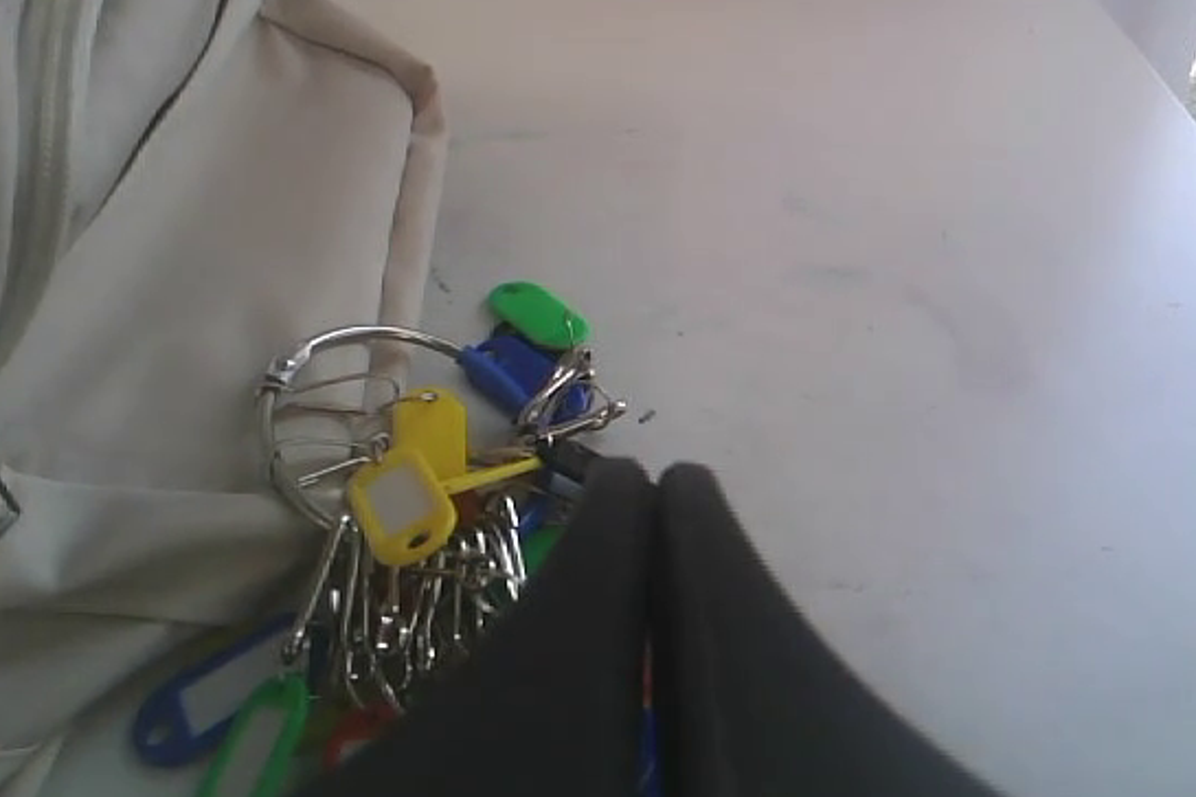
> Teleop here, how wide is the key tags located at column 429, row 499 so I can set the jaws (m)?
I'd estimate 0.021 metres.
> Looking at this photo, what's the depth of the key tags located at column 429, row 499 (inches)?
I'd say 10.9 inches.
